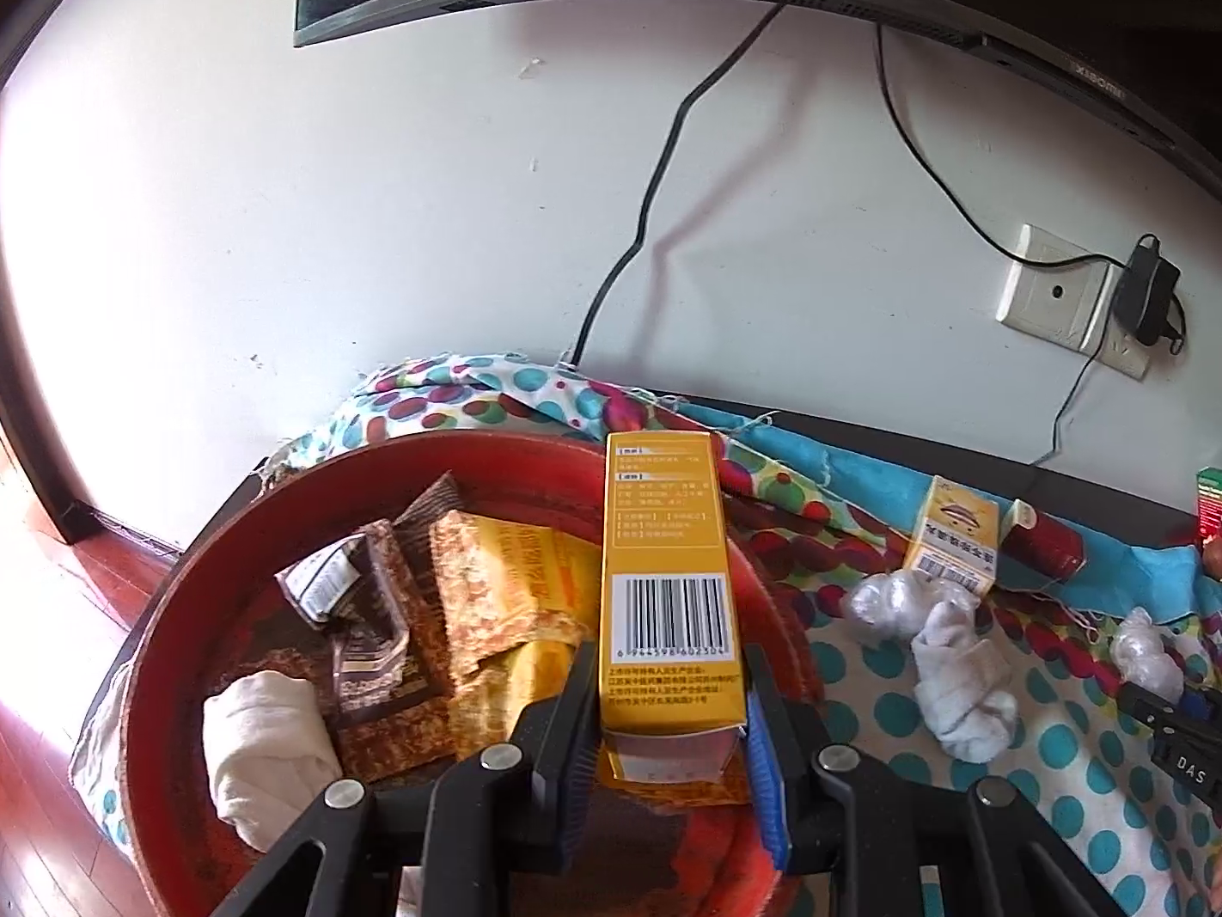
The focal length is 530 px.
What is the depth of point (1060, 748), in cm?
20.2
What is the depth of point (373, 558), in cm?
20.5
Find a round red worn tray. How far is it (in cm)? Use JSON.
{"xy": [665, 913], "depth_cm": 15.6}
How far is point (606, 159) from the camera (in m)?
0.308
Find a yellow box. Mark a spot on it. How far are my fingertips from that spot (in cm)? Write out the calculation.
Where the fingertips would meet: pixel (667, 653), depth ≈ 13.1 cm
Yellow box: pixel (669, 629), depth ≈ 11.3 cm
Ahead = object depth − fingertip depth = 11.3 − 13.1 = -1.8 cm
Right of the fingertips ≈ 0.1 cm
Down from the fingertips ≈ -1.0 cm
Total distance = √(ahead² + right² + down²) = √((-1.8)² + 0.1² + (-1.0)²) = 2.1 cm
